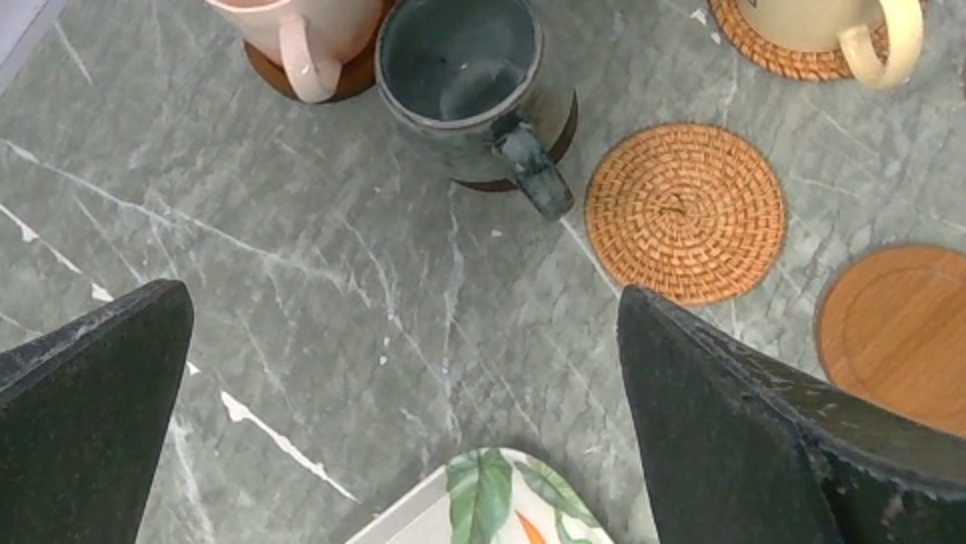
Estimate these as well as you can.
**Question:** I need to line up with the woven coaster at (685, 203). How far sideways (centimetres)?
**Answer:** 12.7 cm to the right

**Question:** Let me know the depth of the woven coaster at (685, 203). In centimetres, please.
**Answer:** roughly 40.4 cm

**Question:** Does aligning the hand with the dark grey cup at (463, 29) involve moving right?
**Answer:** yes

**Question:** From this vantage point, how far off is the dark grey cup (centimetres)?
**Answer:** roughly 41.4 cm

